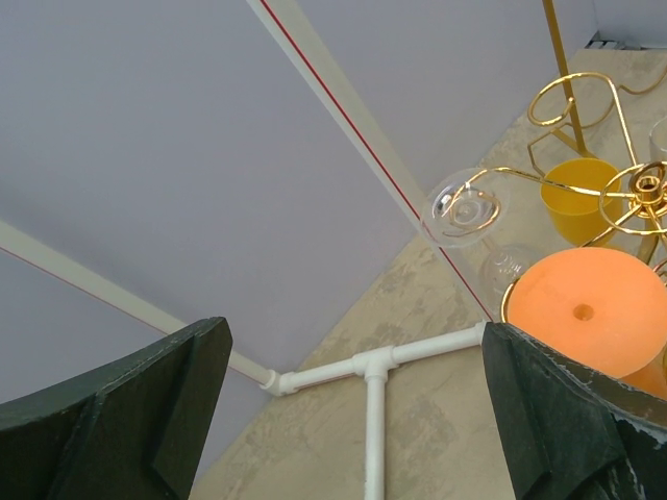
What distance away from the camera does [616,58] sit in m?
0.77

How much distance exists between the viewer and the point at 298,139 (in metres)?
0.63

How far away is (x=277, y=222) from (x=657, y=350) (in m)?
0.53

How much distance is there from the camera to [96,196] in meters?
0.53

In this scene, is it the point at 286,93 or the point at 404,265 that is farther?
the point at 404,265

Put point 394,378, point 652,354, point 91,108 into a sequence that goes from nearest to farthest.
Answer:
1. point 652,354
2. point 91,108
3. point 394,378

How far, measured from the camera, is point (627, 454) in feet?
0.20

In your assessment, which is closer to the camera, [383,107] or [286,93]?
[286,93]

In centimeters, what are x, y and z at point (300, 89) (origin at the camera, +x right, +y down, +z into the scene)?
(-4.2, -21.4, 60.3)

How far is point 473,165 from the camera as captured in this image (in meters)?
0.81

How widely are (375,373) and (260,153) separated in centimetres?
34.4

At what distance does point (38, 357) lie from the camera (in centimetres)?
56.1

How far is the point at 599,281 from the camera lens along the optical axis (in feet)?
0.69

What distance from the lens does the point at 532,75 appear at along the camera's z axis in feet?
2.65

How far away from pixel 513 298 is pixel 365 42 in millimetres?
508

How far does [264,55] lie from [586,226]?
430 millimetres

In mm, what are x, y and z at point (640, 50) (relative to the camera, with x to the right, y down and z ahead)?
(564, -368, 765)

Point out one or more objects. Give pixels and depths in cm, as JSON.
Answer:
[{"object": "rack hub", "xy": [646, 188], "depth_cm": 24.6}]
